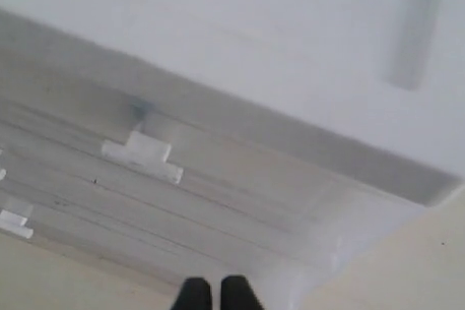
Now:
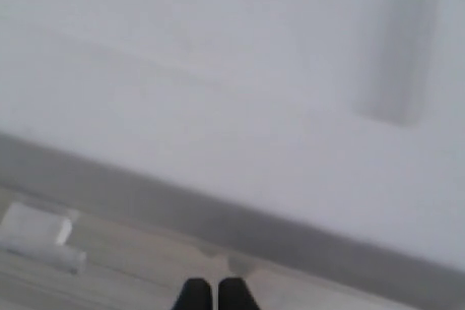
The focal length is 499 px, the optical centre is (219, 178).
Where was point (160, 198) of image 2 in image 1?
[267, 122]
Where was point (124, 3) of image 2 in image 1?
[242, 2]
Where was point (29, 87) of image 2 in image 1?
[195, 52]
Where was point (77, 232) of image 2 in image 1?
[170, 156]
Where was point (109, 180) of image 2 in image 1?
[238, 109]
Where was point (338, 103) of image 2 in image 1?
[372, 73]
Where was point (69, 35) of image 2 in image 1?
[211, 21]
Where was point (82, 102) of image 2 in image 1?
[225, 63]
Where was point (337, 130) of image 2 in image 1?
[371, 89]
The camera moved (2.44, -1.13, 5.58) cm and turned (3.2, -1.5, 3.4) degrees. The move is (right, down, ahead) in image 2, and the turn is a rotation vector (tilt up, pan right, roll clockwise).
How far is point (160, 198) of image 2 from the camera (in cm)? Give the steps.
In image 1: (267, 122)
Lens distortion: small
With the camera's turn undone = (267, 122) rotated by (-3.2, 1.5, -3.4) degrees = (277, 147)
Disparity in x = 277 - 160 = 117 px
Pixels from centre = 277 - 219 = 58 px
Depth = (focal length * move right - pixels from centre * move ahead) / disparity = (499 * 2.44 - 58 * 5.58) / 117 = (1217.56 - 323.64) / 117 = 893.92 / 117 = 7.6 cm
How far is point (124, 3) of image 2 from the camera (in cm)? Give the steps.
In image 1: (242, 2)
Lens distortion: small
With the camera's turn undone = (242, 2) rotated by (-3.2, 1.5, -3.4) degrees = (245, 31)
Disparity in x = 245 - 124 = 121 px
Pixels from centre = 245 - 219 = 26 px
Depth = (focal length * move right - pixels from centre * move ahead) / disparity = (499 * 2.44 - 26 * 5.58) / 121 = (1217.56 - 145.08) / 121 = 1072.48 / 121 = 8.9 cm
